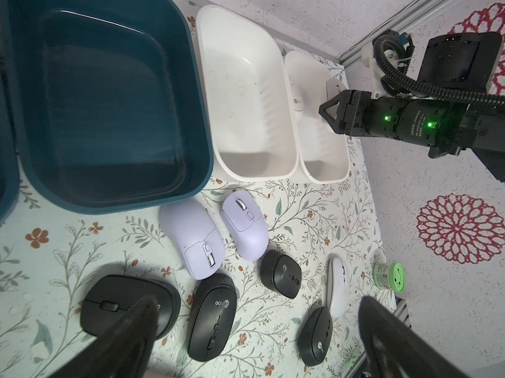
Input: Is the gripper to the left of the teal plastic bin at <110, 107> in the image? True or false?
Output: False
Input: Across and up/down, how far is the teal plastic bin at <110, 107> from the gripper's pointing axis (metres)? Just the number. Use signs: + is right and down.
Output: (-0.189, -0.052)
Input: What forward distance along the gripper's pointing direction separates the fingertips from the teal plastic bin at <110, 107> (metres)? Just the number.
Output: 0.218
